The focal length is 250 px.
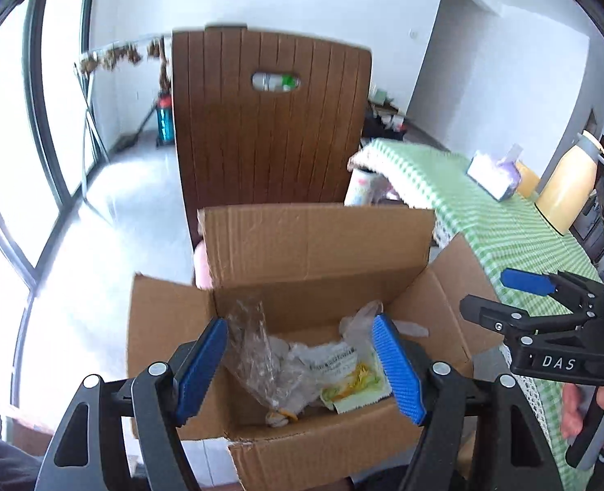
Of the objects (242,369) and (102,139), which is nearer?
(242,369)

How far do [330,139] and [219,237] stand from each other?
35.0 cm

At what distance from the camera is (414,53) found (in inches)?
73.23

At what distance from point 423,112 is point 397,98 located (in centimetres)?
145.0

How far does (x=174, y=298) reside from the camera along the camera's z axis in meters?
0.215

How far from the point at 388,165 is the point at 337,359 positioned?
33.6 cm

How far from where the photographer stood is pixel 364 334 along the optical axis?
38.1 centimetres

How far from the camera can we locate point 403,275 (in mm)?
336

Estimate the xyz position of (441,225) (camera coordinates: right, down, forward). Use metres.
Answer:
(0.189, -0.029, 0.302)

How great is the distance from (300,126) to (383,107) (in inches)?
73.39

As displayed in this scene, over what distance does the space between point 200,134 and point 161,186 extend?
4.188 feet

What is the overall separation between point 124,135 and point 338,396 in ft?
8.782

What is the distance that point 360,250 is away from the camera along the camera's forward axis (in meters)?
0.294

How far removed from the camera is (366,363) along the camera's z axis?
1.116ft

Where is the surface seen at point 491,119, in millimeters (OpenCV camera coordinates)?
(2368, -1596, 2170)

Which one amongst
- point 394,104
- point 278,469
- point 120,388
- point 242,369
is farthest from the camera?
point 394,104

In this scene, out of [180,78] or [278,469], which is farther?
[180,78]

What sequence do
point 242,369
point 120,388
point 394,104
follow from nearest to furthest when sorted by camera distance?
1. point 120,388
2. point 242,369
3. point 394,104

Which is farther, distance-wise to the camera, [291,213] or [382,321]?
[291,213]

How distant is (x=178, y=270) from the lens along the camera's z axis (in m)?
1.025

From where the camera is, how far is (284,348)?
343 mm

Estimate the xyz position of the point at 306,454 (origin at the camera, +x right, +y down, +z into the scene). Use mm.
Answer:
(5, 187, 168)

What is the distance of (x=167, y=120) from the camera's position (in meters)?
1.681
